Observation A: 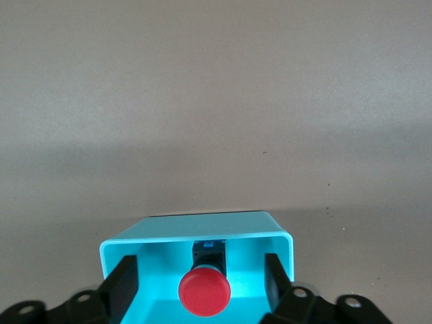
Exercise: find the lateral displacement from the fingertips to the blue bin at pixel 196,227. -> Left by 7 mm.
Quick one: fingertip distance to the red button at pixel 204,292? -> 38 mm.
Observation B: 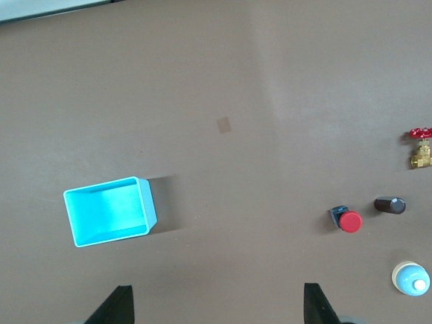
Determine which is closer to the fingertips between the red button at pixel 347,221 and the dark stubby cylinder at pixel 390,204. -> The red button.
